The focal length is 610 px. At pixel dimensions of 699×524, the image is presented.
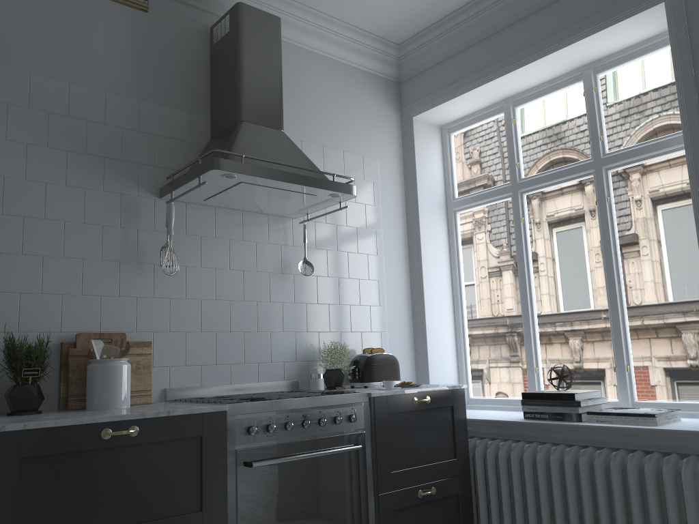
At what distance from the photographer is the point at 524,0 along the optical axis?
353 cm

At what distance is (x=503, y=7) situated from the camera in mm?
3633

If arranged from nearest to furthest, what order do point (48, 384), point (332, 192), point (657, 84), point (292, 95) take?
point (48, 384) < point (332, 192) < point (657, 84) < point (292, 95)

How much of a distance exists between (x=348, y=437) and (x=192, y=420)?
2.61 ft

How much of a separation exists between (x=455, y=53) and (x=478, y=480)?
266cm

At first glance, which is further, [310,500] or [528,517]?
[528,517]

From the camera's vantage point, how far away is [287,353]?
3398mm

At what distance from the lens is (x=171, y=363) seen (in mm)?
2958

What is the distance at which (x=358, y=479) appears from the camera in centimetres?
282

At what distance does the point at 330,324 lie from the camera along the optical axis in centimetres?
363

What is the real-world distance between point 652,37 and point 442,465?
259cm

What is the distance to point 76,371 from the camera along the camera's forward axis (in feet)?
8.51

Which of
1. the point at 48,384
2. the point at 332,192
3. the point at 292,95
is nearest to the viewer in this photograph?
the point at 48,384

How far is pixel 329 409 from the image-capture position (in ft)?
9.11

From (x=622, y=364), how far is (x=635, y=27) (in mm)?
1806

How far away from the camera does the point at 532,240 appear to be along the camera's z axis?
12.6 ft

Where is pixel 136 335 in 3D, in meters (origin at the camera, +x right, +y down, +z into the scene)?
(-1.01, 0.35, 2.87)

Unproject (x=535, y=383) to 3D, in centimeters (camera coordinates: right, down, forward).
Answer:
(114, 74, 372)

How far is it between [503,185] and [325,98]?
4.28ft

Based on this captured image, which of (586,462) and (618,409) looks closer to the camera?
(586,462)

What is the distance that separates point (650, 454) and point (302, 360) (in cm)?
180

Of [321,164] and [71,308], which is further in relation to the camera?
[321,164]

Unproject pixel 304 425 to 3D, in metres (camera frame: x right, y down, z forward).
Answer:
(-0.20, 0.72, 2.66)
